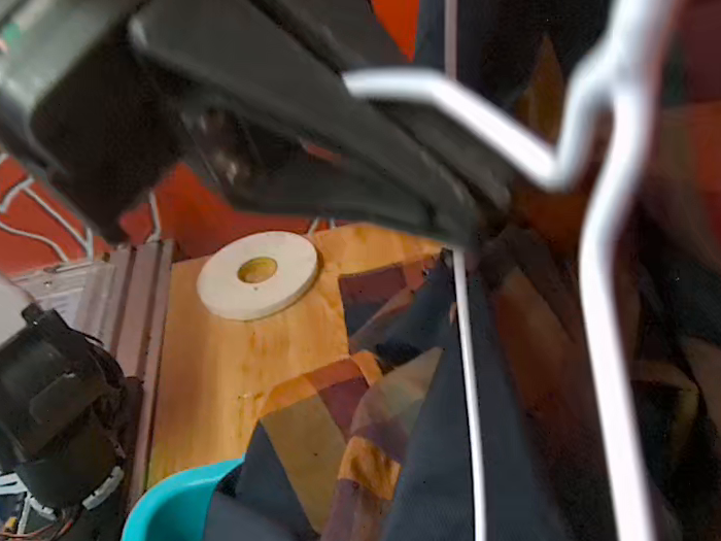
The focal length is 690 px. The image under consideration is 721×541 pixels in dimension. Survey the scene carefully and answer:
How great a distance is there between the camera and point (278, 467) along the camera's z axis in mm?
367

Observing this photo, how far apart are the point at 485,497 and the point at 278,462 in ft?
0.527

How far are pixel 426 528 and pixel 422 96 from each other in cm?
15.0

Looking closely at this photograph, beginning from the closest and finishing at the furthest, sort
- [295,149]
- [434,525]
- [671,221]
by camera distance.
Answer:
[295,149], [434,525], [671,221]

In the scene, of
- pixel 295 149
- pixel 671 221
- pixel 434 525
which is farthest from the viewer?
pixel 671 221

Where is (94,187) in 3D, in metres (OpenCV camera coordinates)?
(-0.058, -0.017, 0.164)

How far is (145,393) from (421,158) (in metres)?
0.544

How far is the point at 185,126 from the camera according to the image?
16.7 cm

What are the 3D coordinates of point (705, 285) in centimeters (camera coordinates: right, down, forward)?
(19.8, 0.8, 37.5)

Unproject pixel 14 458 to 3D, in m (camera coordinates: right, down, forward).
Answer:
(-0.226, 0.118, 0.490)

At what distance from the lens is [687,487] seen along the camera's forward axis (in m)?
0.390

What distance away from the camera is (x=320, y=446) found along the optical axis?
372mm

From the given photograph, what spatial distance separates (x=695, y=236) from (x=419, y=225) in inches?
10.35

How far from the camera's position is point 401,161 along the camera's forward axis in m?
0.144

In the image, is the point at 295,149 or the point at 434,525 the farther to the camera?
the point at 434,525

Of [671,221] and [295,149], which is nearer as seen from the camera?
[295,149]

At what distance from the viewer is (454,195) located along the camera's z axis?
146 mm

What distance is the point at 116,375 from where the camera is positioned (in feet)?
1.797

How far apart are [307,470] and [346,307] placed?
1.005 feet

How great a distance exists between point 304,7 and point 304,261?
587mm

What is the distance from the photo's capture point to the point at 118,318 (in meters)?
0.728

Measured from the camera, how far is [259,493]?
359mm
